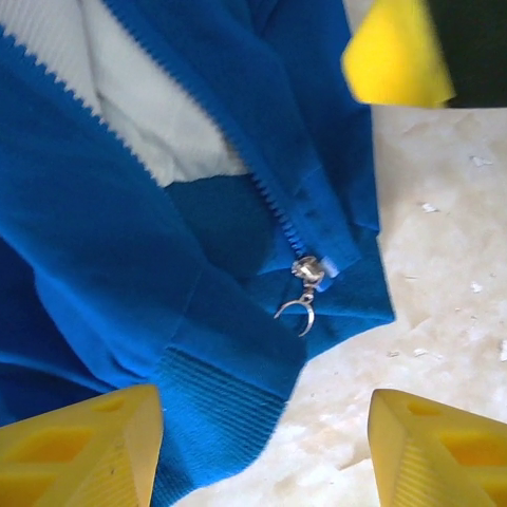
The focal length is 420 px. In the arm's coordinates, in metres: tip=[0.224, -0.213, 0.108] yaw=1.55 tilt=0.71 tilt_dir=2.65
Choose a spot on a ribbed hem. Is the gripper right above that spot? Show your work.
Ribbed hem: at (211, 407)
Spot straight below the gripper: (228, 389)
Offset right in the image ≈ -0.004 m
Offset up in the image ≈ -0.005 m
Image right, in the arm's axes = (cos(yaw), sin(yaw)) = (cos(1.55), sin(1.55)) = (0.021, 1.000)
Image up, in the arm's axes = (-sin(yaw), cos(yaw)) = (-1.000, 0.021)
Move = offset right × image right + offset up × image up = -0.004 × (0.021, 1.000) + (-0.005) × (-1.000, 0.021) = (0.005, -0.004) m
Target = tip + move = (0.224, -0.213) + (0.005, -0.004) = (0.229, -0.217) m
Length of the move = √(0.005² + (-0.004)²) = 0.006 m
Lined up (within 0.02 m)? 0.006 < 0.02, so yes
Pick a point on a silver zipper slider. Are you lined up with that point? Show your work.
Silver zipper slider: at (306, 271)
Spot straight below the gripper: (228, 389)
Offset right in the image ≈ 0.046 m
Offset up in the image ≈ 0.042 m
Image right, in the arm's axes = (cos(yaw), sin(yaw)) = (cos(1.55), sin(1.55)) = (0.021, 1.000)
Image up, in the arm's axes = (-sin(yaw), cos(yaw)) = (-1.000, 0.021)
Move = offset right × image right + offset up × image up = 0.046 × (0.021, 1.000) + 0.042 × (-1.000, 0.021) = (-0.041, 0.047) m
Target = tip + move = (0.224, -0.213) + (-0.041, 0.047) = (0.183, -0.166) m
Length of the move = √((-0.041)² + 0.047²) = 0.062 m
Lined up (within 0.02 m)? 0.062 ≥ 0.02, so no
